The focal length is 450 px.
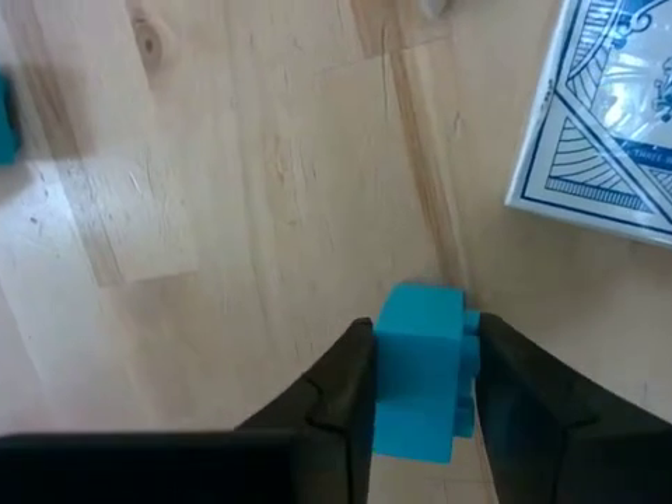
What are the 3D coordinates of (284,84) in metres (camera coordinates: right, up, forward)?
(-0.013, 0.045, 0.123)

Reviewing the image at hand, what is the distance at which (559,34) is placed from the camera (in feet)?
0.28

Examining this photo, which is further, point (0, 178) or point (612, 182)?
point (0, 178)

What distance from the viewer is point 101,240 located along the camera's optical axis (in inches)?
6.24

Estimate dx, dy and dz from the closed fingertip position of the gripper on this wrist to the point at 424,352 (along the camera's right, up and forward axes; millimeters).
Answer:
(-3, -1, -13)

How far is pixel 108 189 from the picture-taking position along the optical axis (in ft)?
0.50

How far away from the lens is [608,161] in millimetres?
86

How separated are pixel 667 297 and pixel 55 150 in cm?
18.4

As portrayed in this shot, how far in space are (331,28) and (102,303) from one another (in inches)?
4.70

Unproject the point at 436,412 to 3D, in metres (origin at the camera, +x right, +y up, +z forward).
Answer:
(0.022, -0.035, 0.096)

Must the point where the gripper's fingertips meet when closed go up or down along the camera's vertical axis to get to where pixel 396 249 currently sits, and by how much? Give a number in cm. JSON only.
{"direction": "up", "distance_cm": 2.1}

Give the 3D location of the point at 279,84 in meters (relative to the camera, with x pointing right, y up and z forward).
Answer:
(-0.015, 0.045, 0.124)

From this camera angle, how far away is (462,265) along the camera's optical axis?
11.9cm

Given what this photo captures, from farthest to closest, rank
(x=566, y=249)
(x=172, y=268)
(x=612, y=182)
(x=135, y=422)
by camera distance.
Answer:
(x=135, y=422) > (x=172, y=268) > (x=566, y=249) > (x=612, y=182)

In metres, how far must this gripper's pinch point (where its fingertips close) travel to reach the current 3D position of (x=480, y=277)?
0.02

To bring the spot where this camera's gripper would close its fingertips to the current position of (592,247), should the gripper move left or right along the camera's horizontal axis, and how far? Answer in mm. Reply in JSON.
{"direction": "right", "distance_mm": 42}

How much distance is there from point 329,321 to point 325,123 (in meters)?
0.06

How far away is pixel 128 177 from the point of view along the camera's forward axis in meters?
0.15

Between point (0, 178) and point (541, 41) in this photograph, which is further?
point (0, 178)

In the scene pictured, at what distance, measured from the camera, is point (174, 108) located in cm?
13.7

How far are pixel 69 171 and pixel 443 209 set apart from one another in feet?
0.40

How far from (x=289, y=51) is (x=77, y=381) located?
0.14m

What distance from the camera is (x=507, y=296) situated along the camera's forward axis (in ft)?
0.38

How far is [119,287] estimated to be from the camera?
0.528ft

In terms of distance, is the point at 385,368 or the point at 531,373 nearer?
the point at 531,373

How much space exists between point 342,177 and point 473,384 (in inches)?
2.50

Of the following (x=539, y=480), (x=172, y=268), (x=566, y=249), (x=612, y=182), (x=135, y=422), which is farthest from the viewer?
(x=135, y=422)
